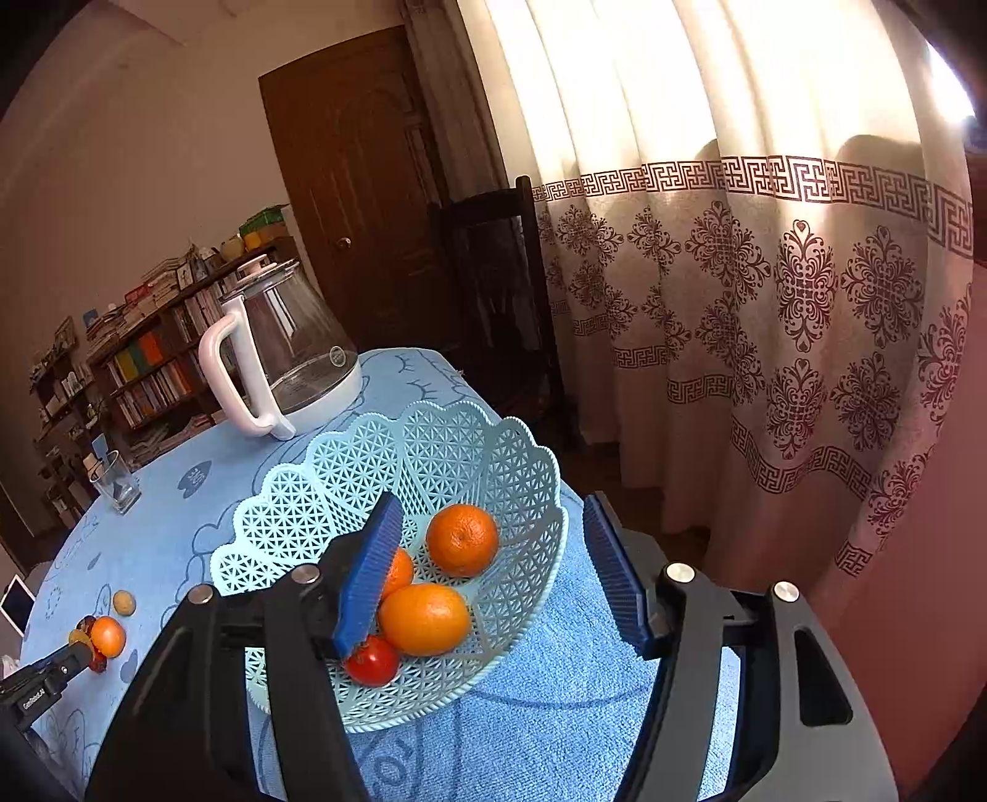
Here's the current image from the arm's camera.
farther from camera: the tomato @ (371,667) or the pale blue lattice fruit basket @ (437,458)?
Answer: The pale blue lattice fruit basket.
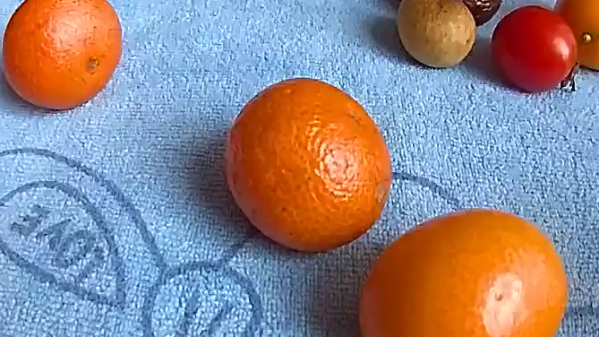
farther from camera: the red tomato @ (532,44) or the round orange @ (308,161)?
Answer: The red tomato.
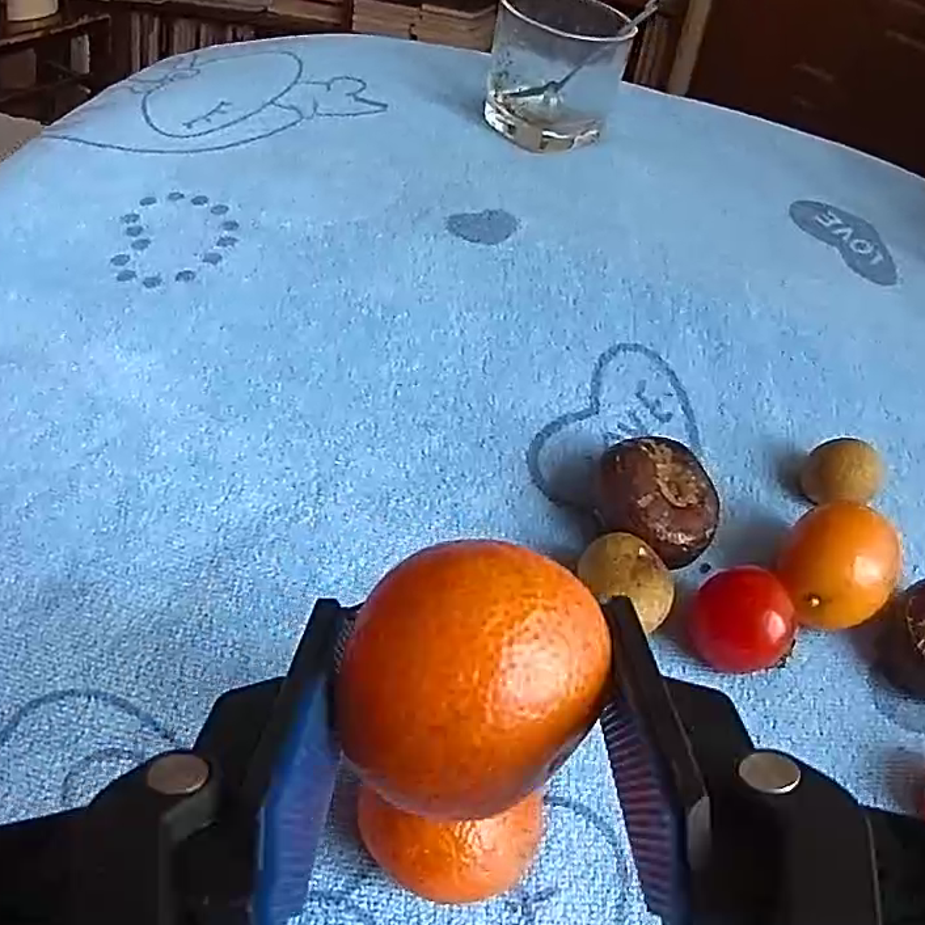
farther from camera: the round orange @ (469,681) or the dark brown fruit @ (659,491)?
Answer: The dark brown fruit.
